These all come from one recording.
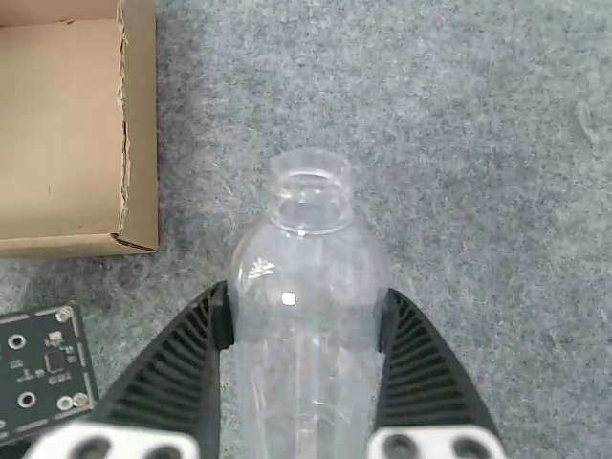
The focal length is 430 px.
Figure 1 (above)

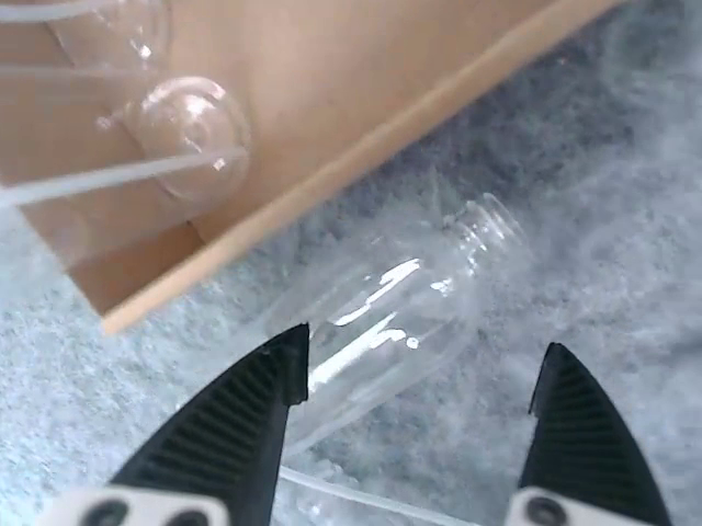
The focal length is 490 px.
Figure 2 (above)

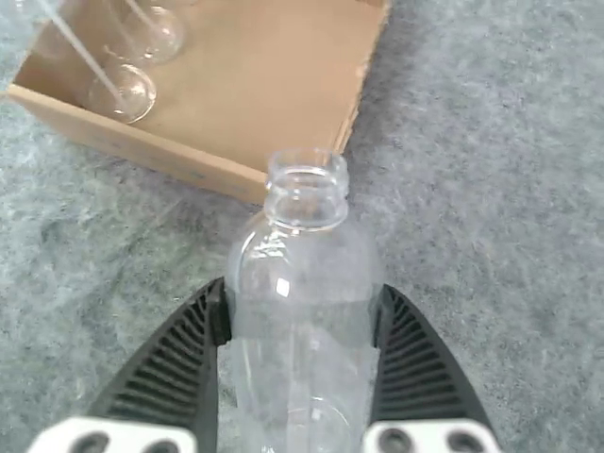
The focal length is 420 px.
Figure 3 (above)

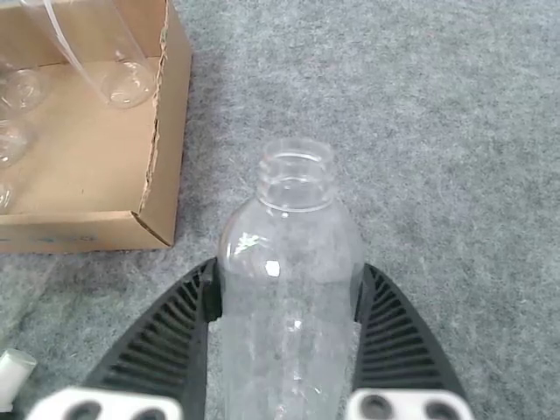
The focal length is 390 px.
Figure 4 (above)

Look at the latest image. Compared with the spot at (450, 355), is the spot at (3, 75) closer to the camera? no
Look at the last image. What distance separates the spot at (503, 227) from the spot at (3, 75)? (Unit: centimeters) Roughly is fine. 37 centimetres
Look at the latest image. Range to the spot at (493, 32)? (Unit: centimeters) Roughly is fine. 31 centimetres
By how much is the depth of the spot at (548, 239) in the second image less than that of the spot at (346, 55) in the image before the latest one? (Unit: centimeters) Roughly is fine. 14 centimetres
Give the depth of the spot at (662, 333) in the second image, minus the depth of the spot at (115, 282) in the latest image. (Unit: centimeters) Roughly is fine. -9 centimetres
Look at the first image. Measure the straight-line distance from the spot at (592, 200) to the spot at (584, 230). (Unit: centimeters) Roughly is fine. 2 centimetres
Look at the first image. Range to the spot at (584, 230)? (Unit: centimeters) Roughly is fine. 26 centimetres
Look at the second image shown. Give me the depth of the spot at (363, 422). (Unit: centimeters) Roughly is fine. 19 centimetres
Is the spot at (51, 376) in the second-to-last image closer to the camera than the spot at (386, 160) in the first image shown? yes
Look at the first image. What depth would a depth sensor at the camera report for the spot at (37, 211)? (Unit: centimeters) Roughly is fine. 27 centimetres
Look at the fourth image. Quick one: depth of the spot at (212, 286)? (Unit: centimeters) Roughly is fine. 12 centimetres
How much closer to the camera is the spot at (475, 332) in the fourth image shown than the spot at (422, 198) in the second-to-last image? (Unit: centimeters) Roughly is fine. 5 centimetres
